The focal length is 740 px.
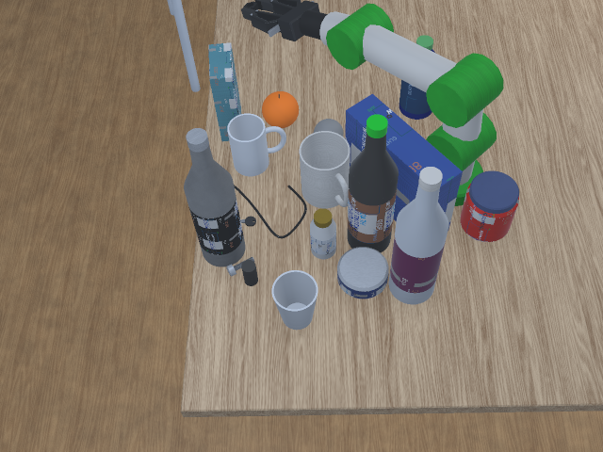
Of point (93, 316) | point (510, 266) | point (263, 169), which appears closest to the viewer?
point (510, 266)

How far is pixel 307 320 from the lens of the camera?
117.1cm

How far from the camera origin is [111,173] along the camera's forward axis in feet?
7.160

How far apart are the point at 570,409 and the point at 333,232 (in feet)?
1.498

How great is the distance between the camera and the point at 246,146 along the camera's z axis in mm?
1295

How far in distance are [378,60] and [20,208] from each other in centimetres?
131.3

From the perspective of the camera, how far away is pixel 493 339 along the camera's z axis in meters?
1.171

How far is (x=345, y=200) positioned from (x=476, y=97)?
280 mm

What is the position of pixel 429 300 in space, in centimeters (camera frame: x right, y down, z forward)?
(21.0, 12.3, 121.3)

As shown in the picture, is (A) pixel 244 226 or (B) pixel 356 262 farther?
(A) pixel 244 226

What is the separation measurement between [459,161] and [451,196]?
6.2 centimetres

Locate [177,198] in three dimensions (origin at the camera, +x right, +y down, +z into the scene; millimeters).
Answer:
(-358, -80, 2124)

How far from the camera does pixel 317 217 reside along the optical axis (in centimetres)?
119.1

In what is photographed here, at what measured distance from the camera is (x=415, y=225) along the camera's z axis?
1041 mm

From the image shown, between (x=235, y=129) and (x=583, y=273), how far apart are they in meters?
0.653

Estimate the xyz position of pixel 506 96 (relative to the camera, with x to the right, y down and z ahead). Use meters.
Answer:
(0.404, -0.256, 1.453)

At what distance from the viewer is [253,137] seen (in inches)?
53.95

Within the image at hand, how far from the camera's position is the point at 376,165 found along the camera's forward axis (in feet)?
3.555

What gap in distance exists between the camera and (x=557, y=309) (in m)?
1.196

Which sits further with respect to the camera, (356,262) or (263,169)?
(263,169)

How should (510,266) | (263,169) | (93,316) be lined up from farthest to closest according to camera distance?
(93,316) → (263,169) → (510,266)

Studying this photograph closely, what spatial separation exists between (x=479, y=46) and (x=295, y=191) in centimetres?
52.7

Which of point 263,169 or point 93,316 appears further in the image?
point 93,316
